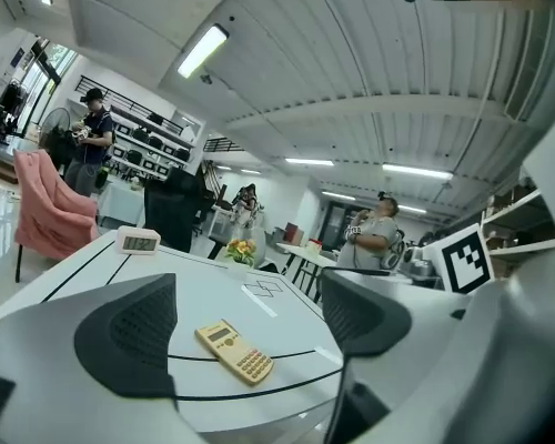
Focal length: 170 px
Distance of the surface at (135,305) from the lens?
A. 0.02 m
B. 0.05 m
C. 0.03 m
D. 0.08 m
B. 0.05 m
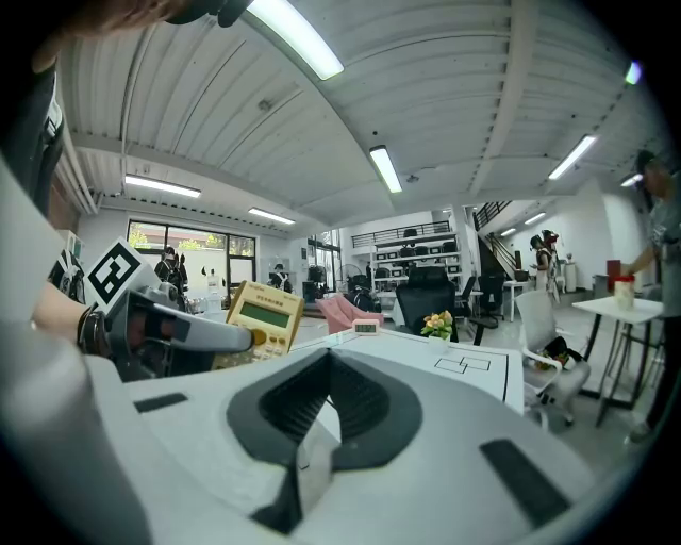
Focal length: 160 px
Distance of the surface at (360,179) from the lens?
A. 2.62 m
B. 4.83 m
C. 0.77 m
D. 1.42 m
A. 2.62 m
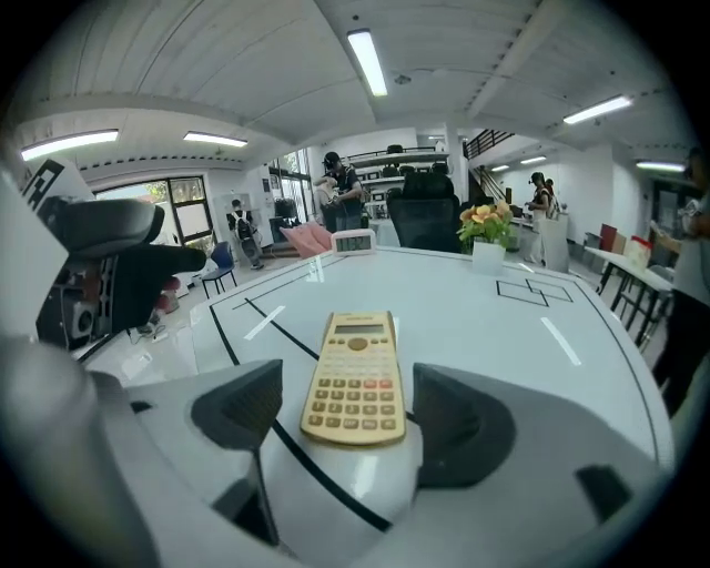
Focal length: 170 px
Distance of the surface at (445,313) from the lens?
A. 0.37 m
B. 0.22 m
B. 0.22 m
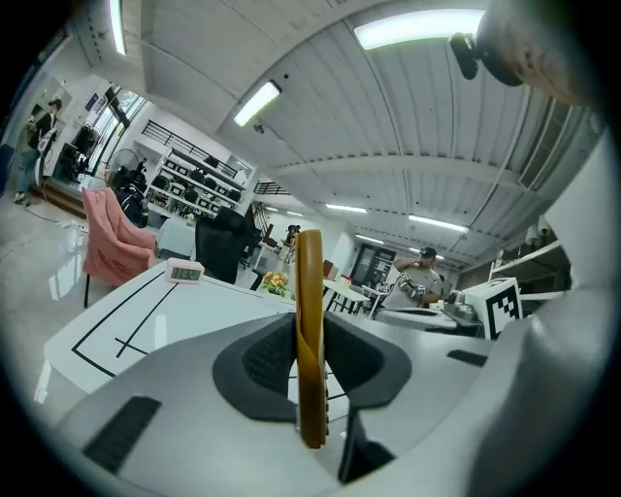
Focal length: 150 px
Distance of the surface at (214,193) from the lens?
A. 1.83 m
B. 2.75 m
B. 2.75 m
